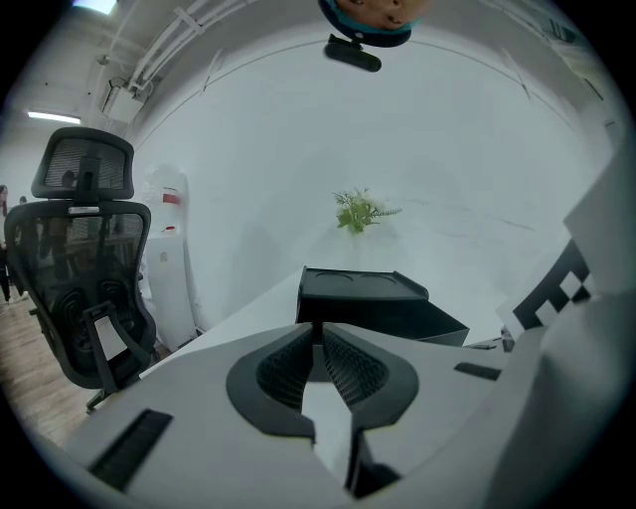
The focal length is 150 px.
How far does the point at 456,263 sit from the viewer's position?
0.458m

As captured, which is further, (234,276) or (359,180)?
(234,276)

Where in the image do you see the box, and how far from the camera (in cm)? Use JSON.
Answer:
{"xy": [363, 298], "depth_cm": 23.0}

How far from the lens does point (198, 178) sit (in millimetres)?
731

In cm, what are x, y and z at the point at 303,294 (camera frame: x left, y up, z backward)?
(2.2, -6.3, -22.2)

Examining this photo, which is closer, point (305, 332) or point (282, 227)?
point (305, 332)

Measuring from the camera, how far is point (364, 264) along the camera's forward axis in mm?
553

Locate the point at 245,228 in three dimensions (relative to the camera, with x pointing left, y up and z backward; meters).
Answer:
(0.345, 0.121, -0.671)

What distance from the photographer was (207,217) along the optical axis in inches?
29.06

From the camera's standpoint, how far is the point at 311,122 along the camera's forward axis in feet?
1.725

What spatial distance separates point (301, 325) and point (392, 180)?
0.576 meters

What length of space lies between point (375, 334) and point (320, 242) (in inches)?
20.27

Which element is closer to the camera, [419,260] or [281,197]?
[419,260]

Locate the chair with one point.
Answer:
(84,268)

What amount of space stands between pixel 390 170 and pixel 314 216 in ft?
1.105

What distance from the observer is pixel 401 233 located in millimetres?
504

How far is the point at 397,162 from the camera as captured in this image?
0.471m

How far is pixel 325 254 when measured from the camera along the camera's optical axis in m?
0.588

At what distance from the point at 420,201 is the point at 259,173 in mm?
683
